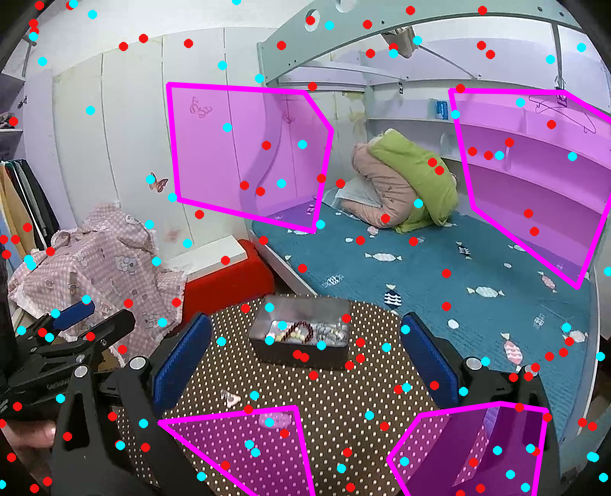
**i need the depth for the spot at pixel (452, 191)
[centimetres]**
about 112.0 centimeters

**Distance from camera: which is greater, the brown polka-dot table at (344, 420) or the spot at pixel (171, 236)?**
the spot at pixel (171, 236)

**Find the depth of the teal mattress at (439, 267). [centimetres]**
about 92.1 centimeters

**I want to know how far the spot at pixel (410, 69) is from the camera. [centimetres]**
about 119.2 centimeters

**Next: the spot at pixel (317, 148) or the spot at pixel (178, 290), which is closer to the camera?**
the spot at pixel (178, 290)

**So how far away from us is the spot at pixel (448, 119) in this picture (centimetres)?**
about 108.7 centimeters

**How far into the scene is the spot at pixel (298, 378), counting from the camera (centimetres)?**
about 31.4 centimeters

